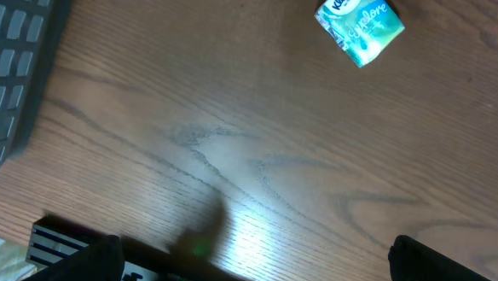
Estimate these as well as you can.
To be in line with the green packet, the fingertips should slide 107 mm to the right.
The axial distance from the jaws to the green packet is 226 mm.
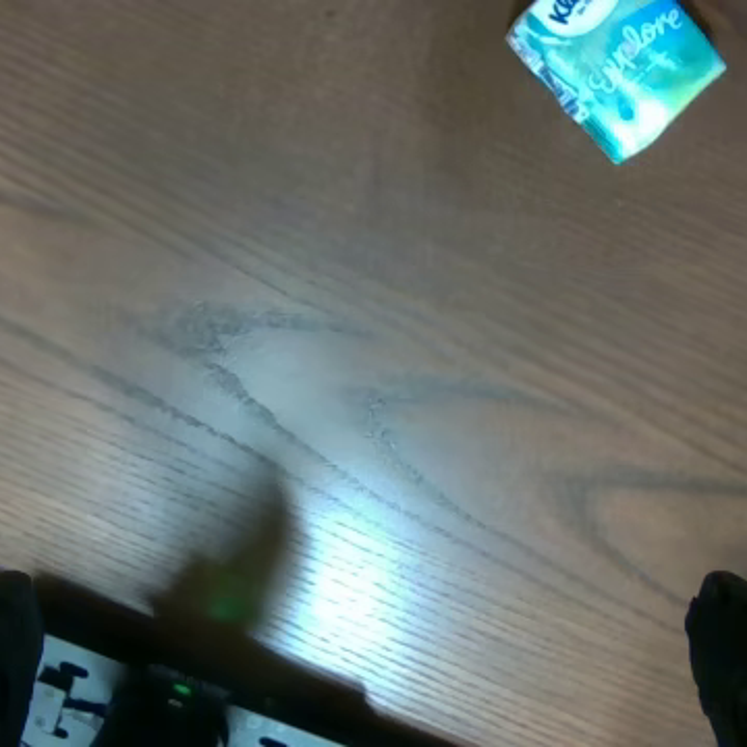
To be in line with the teal packet, the fingertips should slide 107 mm to the right.
The axial distance from the jaws to the teal packet is 226 mm.
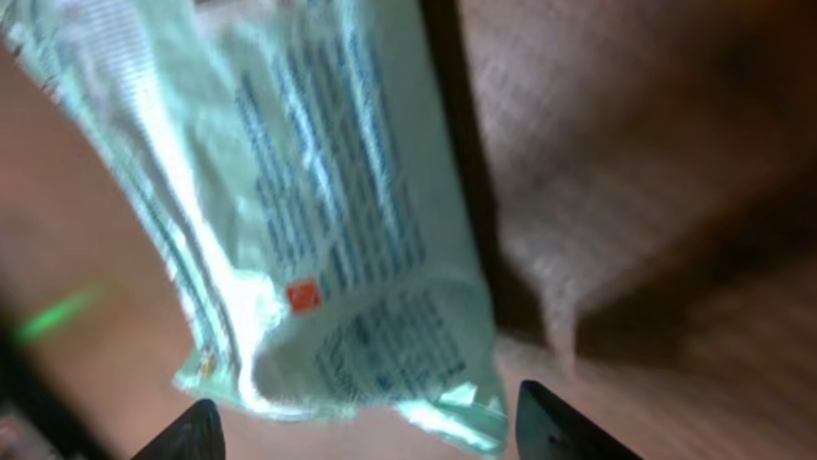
To be in line with the teal packet, the fingertips should slide 15 mm to the left.
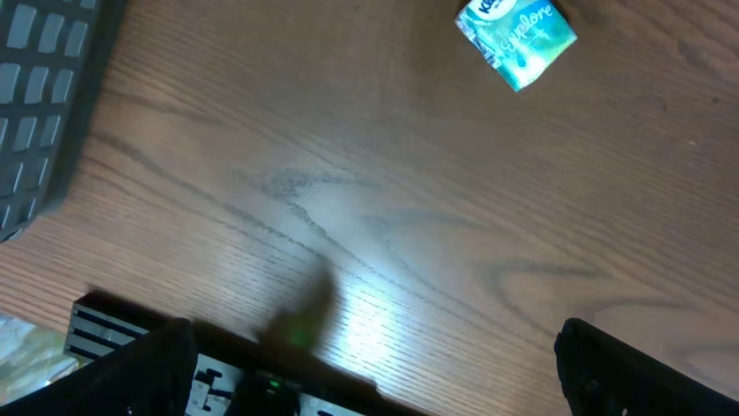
To be in line with the teal packet, the fingertips should slide 107 mm to the right.
